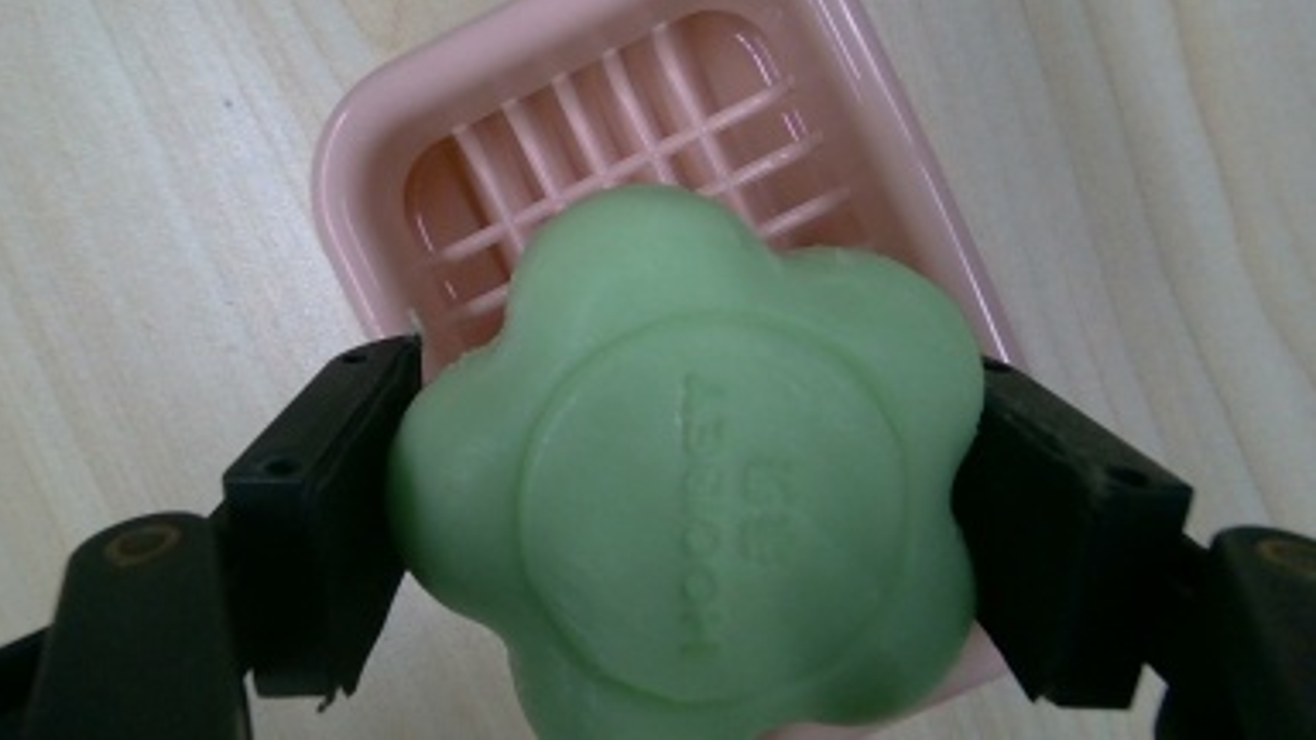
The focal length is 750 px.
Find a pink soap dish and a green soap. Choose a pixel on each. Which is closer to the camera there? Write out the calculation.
Pink soap dish: pixel (683, 66), depth ≈ 12.5 cm
Green soap: pixel (676, 460), depth ≈ 6.6 cm
Compare the depths: 6.6 < 12.5
Closer to the camera: green soap
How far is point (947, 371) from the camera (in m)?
0.073
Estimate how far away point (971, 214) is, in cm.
13.7
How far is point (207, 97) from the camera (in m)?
0.139
